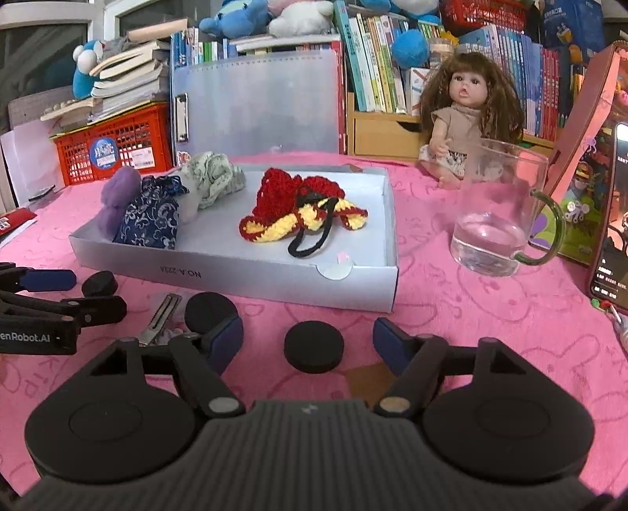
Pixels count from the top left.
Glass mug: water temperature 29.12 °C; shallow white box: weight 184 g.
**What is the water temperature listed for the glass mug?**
29.12 °C

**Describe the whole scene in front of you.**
A table covered with a pink cloth holds a shallow white box with fabric and crocheted items inside, along with some black discs and a clear glass mug. Behind it are rows of books, a long-haired doll, plush toys and red baskets. Black gripper parts fill the bottom of the view.

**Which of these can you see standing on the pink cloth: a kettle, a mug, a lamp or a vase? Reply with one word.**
Mug

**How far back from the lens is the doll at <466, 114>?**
39.0 cm

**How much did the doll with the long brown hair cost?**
I can't tell the doll's price from the photo.

